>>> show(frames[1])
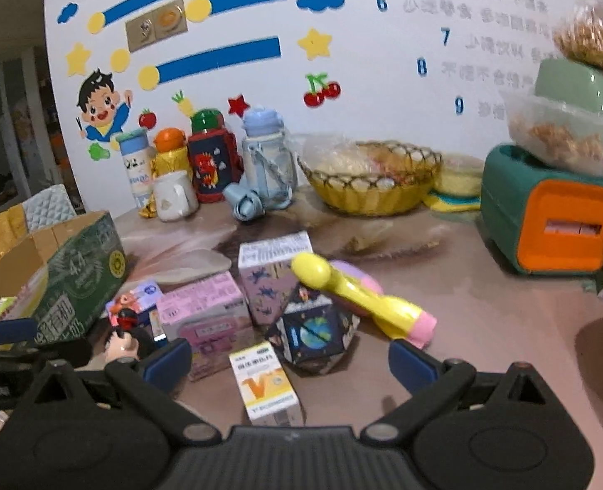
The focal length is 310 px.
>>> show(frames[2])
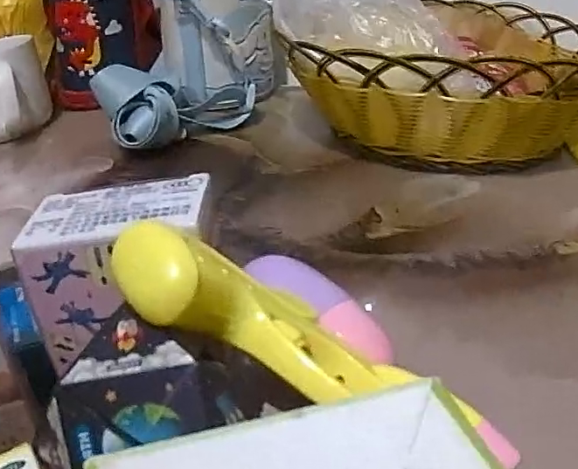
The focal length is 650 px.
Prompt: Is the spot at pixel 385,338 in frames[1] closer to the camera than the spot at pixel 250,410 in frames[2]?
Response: no

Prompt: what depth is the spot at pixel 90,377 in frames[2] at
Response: roughly 16.4cm

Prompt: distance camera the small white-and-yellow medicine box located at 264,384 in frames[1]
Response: roughly 19.9cm

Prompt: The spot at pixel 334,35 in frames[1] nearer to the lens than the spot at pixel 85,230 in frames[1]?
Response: no

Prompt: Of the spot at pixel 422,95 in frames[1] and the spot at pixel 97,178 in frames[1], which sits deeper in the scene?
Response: the spot at pixel 97,178 in frames[1]

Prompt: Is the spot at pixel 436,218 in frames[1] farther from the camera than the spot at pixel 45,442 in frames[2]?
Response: yes

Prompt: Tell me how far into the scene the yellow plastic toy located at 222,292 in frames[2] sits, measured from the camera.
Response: roughly 17.9cm

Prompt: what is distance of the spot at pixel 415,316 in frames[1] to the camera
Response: roughly 24.4cm

